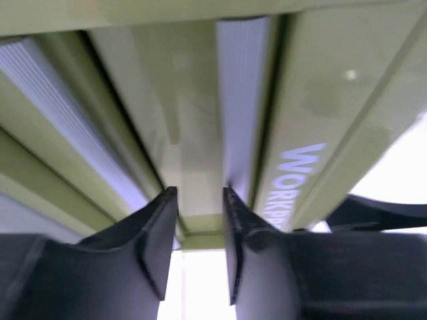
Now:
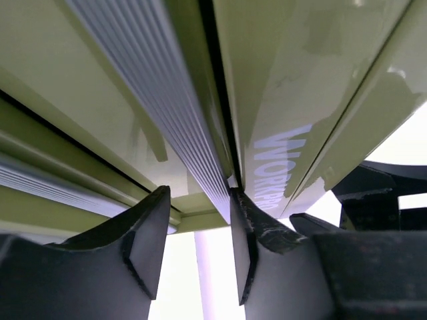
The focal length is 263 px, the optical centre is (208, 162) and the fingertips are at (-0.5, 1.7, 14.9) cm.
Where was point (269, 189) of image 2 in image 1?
[278, 204]
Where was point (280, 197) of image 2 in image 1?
[285, 216]
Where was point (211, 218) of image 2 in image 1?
[212, 239]
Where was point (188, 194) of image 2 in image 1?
[194, 215]
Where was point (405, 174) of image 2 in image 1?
[389, 209]
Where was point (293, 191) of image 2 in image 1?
[295, 210]
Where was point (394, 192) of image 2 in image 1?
[379, 225]
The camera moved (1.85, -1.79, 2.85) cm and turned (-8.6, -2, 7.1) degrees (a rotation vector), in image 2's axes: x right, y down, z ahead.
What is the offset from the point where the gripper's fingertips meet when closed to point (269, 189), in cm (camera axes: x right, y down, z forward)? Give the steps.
In image 1: (278, 204)
Lens distortion: small
With the camera's turn undone = (278, 204) rotated by (8.6, 2, -7.1) degrees = (289, 155)
Parallax in y = 155 − 189 = -34 px
Pixels from centre = 155 − 162 = -7 px
Depth = (focal length × move down − pixels from centre × move ahead) ÷ parallax = (263 × (-1.79) − (-7) × 2.85) ÷ (-34) = (-470.77 − (-19.95)) ÷ (-34) = -450.82 ÷ (-34) = 13.3 cm
Right of the camera = (x − centre x) × depth ÷ focal length = (269 − 208) × 13.3 ÷ 263 = 3.1 cm
Down from the camera = (y − centre y) × depth ÷ focal length = (189 − 162) × 13.3 ÷ 263 = 1.4 cm
Offset = (right, down, depth) − fingertips = (3.1, 1.4, 13.3) − (-0.5, 1.7, 14.9) = (3.6, -0.3, -1.6) cm
Would the fingertips close on that exact spot? maybe
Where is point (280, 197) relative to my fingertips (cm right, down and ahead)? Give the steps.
In image 1: (285, 216)
Lens distortion: small
With the camera's turn undone = (285, 216) rotated by (8.6, 2, -7.1) degrees = (297, 166)
Parallax in y = 166 − 197 = -31 px
Pixels from centre = 166 − 162 = 4 px
Depth = (focal length × move down − pixels from centre × move ahead) ÷ parallax = (263 × (-1.79) − 4 × 2.85) ÷ (-31) = (-470.77 − 11.4) ÷ (-31) = -482.17 ÷ (-31) = 15.6 cm
Right of the camera = (x − centre x) × depth ÷ focal length = (280 − 208) × 15.6 ÷ 263 = 4.3 cm
Down from the camera = (y − centre y) × depth ÷ focal length = (197 − 162) × 15.6 ÷ 263 = 2.1 cm
Offset = (right, down, depth) − fingertips = (4.3, 2.1, 15.6) − (-0.5, 1.7, 14.9) = (4.8, 0.4, 0.7) cm
Would the fingertips close on that exact spot? maybe
